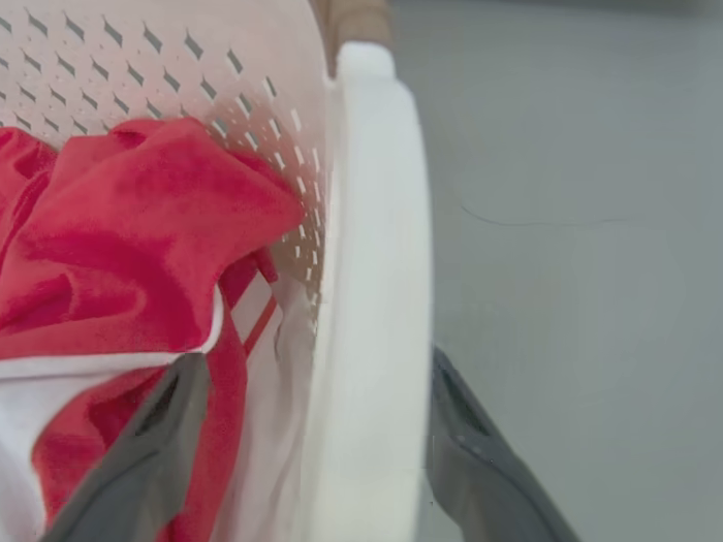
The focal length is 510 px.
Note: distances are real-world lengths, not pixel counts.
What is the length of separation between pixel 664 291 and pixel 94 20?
9.58 inches

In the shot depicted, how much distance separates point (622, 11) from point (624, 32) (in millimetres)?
13

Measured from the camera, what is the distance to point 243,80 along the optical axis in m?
0.150

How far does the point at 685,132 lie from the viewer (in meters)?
0.263

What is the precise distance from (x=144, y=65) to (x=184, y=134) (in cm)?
3.9

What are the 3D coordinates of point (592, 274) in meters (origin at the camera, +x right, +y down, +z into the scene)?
(0.100, 0.002, 0.237)

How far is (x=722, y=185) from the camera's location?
0.831 ft

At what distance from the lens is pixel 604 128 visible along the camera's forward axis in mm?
264

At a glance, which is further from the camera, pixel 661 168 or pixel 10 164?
pixel 661 168

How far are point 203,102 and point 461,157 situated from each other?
0.433 feet

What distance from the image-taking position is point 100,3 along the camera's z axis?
0.493 ft

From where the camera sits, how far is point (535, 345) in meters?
0.225

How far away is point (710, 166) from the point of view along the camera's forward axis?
10.10 inches

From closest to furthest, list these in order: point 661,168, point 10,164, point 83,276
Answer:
point 83,276 → point 10,164 → point 661,168

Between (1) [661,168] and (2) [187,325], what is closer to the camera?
(2) [187,325]

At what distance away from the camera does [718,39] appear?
0.281 m

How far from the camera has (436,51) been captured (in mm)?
277

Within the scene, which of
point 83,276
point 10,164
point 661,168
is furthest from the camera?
point 661,168

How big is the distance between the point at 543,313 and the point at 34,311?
0.195 metres

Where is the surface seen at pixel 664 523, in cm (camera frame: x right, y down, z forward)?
(11.8, 9.9, 20.3)

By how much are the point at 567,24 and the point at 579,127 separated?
0.061m

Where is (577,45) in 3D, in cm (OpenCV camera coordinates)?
(10.7, -11.2, 28.0)

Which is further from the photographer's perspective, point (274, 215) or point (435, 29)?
point (435, 29)
